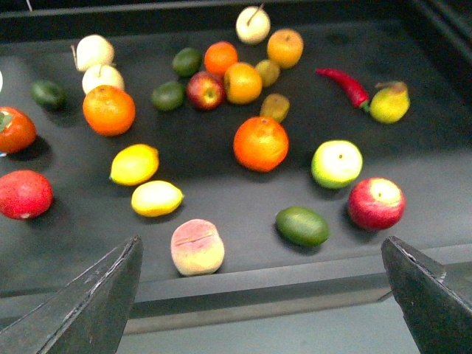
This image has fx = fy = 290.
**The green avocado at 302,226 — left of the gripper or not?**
No

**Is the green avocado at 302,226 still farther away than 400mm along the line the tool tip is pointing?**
No

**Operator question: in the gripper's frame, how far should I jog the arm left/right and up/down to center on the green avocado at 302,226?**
Right 85mm / down 194mm

